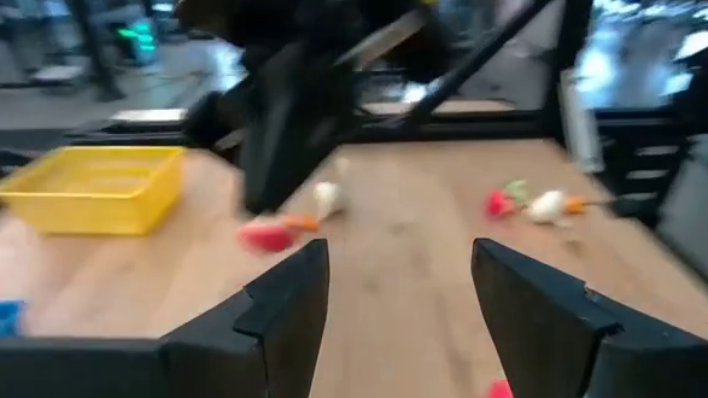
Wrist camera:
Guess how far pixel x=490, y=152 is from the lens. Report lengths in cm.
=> around 56 cm
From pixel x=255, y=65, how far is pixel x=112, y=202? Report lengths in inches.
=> around 10 in
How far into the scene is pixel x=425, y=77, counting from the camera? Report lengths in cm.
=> around 20 cm
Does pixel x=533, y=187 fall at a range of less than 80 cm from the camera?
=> yep
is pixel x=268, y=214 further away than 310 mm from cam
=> nope
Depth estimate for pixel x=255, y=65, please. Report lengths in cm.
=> around 23 cm
